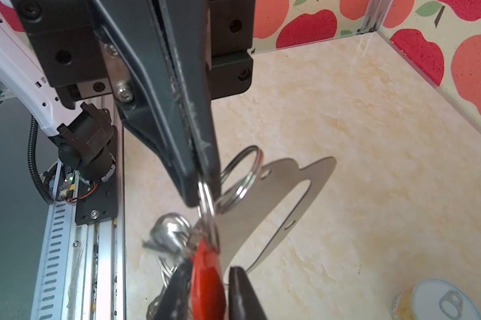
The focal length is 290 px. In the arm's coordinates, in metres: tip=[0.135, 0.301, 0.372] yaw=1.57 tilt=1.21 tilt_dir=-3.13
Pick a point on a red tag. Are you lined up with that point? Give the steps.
Red tag: pixel (207, 314)
Where the gripper would land, going straight down: (203, 283)
Offset right in the picture: about 0.002 m
Offset up in the picture: about -0.009 m
Picture right, in the arm's axes = (cos(yaw), sin(yaw)) = (cos(1.57), sin(1.57)) = (0.001, 1.000)
Picture up, in the arm's axes = (-sin(yaw), cos(yaw)) = (-1.000, 0.001)
Move = offset right * picture right + offset up * picture up = 0.002 * (0.001, 1.000) + (-0.009) * (-1.000, 0.001) = (0.009, 0.002) m
Target = tip + move = (0.135, 0.301) + (0.009, 0.002) = (0.144, 0.303) m
Length of the move = sqrt(0.009^2 + 0.002^2) = 0.009 m
Lined up (within 0.02 m)? 0.009 < 0.02, so yes
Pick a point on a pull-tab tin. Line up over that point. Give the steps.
Pull-tab tin: pixel (439, 318)
Where the gripper would land, going straight down: (203, 283)
Offset right in the picture: about 0.261 m
Offset up in the picture: about 0.035 m (as if seen from straight overhead; perspective puts the point's pixel below the landing spot)
Picture right, in the arm's axes = (cos(yaw), sin(yaw)) = (cos(1.57), sin(1.57)) = (0.001, 1.000)
Picture up, in the arm's axes = (-sin(yaw), cos(yaw)) = (-1.000, 0.001)
Move = offset right * picture right + offset up * picture up = 0.261 * (0.001, 1.000) + 0.035 * (-1.000, 0.001) = (-0.035, 0.261) m
Target = tip + move = (0.135, 0.301) + (-0.035, 0.261) = (0.100, 0.562) m
Length of the move = sqrt((-0.035)^2 + 0.261^2) = 0.263 m
Lined up before the move (within 0.02 m)? 0.263 >= 0.02, so no
